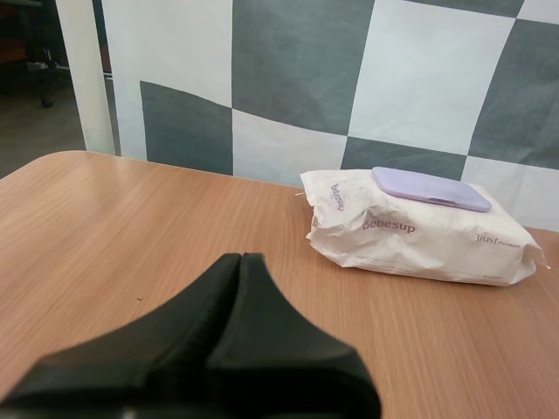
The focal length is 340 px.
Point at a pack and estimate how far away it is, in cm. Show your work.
Pixel: (418, 231)
Endpoints: (313, 210), (535, 241)
Span in the image = √((535 - 313)² + (241 - 210)²) = 224 px
Actual span ≈ 20.0 cm
Depth = focal length · actual span / span in the image = 340 · 20.0 / 224 = 30.4 cm
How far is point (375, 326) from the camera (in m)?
0.28
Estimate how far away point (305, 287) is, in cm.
31.4
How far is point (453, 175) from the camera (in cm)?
43.5
